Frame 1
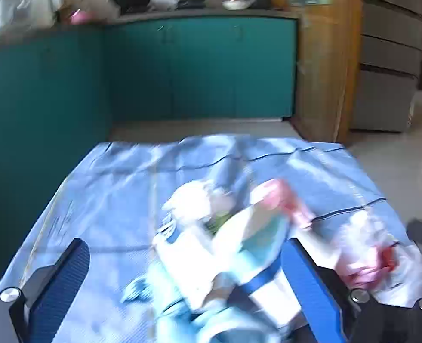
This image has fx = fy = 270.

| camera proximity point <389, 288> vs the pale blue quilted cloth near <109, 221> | point <389, 288> |
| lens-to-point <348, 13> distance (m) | 0.954 |
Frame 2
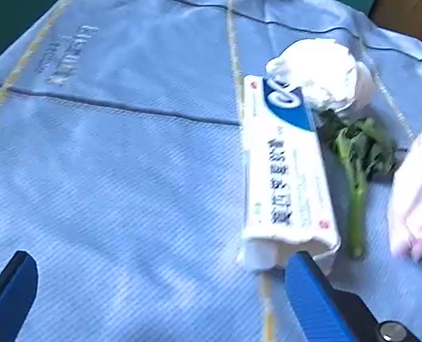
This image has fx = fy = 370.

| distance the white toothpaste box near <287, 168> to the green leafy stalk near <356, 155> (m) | 0.074 |
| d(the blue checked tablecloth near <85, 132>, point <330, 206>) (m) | 0.139 |
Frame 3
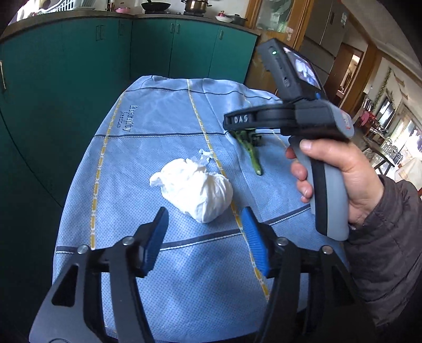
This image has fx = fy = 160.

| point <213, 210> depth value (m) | 0.135 |
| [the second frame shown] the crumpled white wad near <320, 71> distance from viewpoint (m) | 0.242 |
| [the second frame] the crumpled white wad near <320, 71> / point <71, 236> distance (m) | 0.189 |
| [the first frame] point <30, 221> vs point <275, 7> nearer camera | point <30, 221> |
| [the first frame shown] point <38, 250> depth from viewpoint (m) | 0.269 |
